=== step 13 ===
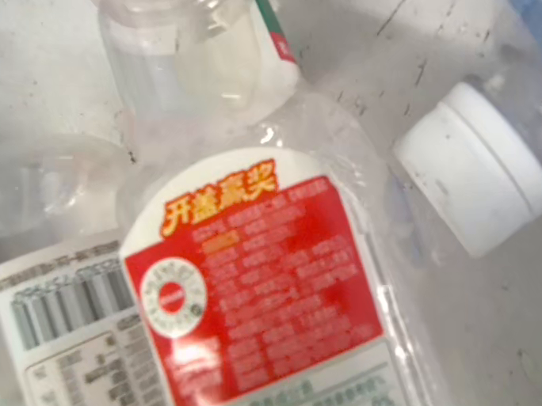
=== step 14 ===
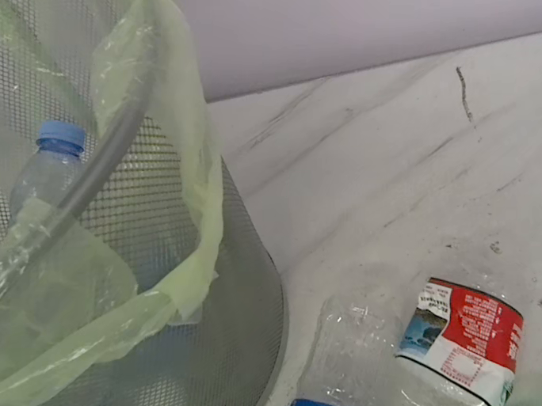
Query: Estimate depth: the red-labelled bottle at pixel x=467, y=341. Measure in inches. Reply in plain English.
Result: Roughly 14.2 inches.
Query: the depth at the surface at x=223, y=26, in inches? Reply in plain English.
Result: It's about 22.4 inches away.
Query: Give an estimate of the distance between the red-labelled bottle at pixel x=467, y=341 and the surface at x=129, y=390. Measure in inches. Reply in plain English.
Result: approx 8.7 inches
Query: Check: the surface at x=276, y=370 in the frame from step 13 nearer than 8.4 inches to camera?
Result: yes
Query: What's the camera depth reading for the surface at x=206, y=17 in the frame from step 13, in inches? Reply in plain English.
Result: Roughly 4.9 inches from the viewpoint.
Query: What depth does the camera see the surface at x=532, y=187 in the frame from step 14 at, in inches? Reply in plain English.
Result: Depth: 17.5 inches.
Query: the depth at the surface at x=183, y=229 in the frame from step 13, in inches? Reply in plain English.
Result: Looks like 3.9 inches.
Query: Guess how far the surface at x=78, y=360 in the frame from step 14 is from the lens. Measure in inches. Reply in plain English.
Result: 8.2 inches or so.
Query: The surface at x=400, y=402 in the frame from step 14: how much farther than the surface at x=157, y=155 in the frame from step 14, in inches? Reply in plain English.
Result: 5.8 inches more distance.
